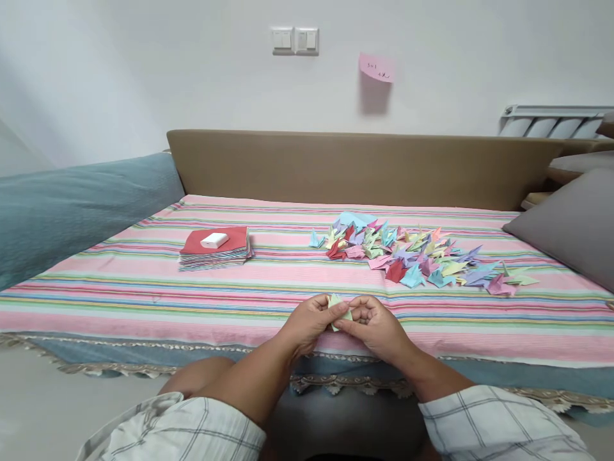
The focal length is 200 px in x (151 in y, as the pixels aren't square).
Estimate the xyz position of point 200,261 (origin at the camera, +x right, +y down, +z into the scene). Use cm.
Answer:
(-23.0, 9.0, 46.8)

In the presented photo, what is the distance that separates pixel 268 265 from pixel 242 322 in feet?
0.558

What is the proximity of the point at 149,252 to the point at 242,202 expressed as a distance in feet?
1.249

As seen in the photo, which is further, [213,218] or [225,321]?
[213,218]

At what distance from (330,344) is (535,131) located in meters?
1.283

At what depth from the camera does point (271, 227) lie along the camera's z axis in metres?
0.715

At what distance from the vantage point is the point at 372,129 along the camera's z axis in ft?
2.841

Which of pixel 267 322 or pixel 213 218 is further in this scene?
pixel 213 218

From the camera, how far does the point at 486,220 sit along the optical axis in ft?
2.294

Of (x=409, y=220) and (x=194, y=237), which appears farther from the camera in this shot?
(x=409, y=220)

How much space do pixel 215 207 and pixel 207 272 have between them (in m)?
0.394

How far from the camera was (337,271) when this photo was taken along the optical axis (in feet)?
1.566

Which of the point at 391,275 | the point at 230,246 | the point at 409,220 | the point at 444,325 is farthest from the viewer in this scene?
the point at 409,220

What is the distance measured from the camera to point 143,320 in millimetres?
399

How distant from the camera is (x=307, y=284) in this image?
17.34 inches

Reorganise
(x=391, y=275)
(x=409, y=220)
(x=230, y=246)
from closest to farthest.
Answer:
(x=391, y=275) → (x=230, y=246) → (x=409, y=220)

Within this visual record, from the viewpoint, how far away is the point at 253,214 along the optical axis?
743mm

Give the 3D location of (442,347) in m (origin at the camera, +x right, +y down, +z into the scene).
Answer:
(0.230, 0.265, 0.327)

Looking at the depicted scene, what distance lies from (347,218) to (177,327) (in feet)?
1.834

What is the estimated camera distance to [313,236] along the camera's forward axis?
0.561 metres

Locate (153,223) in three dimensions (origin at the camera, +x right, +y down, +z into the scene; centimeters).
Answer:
(-52.8, -3.2, 76.0)

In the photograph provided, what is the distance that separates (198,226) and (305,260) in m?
0.410

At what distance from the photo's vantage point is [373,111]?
82.0cm
